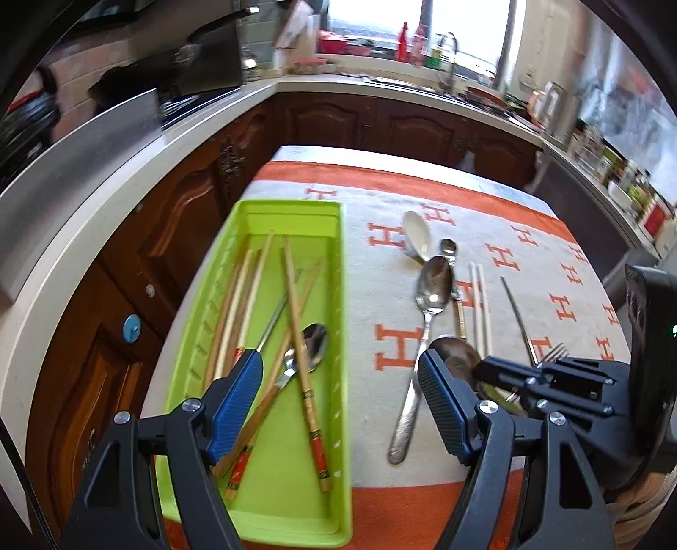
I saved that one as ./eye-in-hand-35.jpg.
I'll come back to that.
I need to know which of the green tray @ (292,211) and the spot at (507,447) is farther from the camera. the green tray @ (292,211)
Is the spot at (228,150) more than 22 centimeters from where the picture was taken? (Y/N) Y
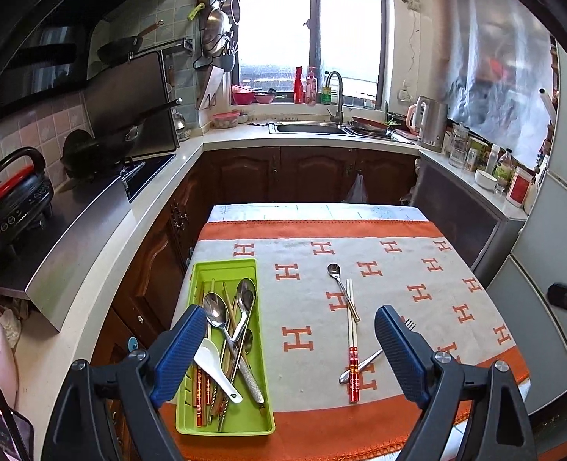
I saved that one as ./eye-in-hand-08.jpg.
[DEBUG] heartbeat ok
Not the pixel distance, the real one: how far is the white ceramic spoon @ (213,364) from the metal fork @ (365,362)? 22.7 centimeters
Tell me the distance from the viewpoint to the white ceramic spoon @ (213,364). 28.3 centimeters
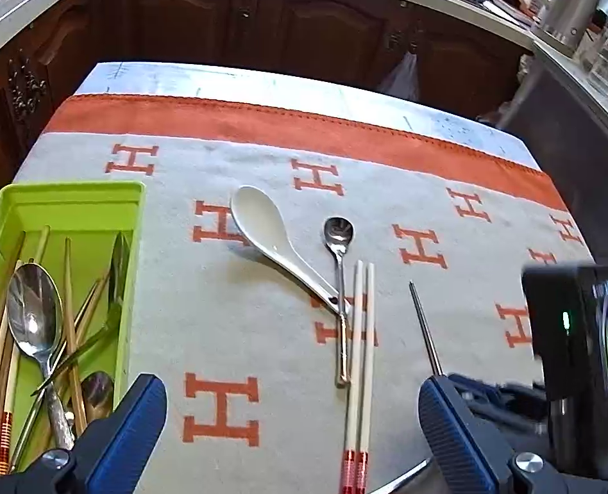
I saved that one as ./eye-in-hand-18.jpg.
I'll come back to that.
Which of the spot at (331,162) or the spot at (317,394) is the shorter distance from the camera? the spot at (317,394)
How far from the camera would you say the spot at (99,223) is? 27.5 centimeters
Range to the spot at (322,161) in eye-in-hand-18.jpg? 39.6 centimeters
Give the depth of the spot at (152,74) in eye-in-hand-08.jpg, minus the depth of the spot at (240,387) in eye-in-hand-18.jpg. 40.5 centimeters
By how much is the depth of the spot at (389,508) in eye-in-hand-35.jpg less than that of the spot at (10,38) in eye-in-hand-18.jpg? 22.2 centimeters
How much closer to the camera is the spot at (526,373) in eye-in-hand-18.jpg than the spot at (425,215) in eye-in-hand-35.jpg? 6.4 centimeters
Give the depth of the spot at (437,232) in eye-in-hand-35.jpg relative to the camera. 33.2 centimeters
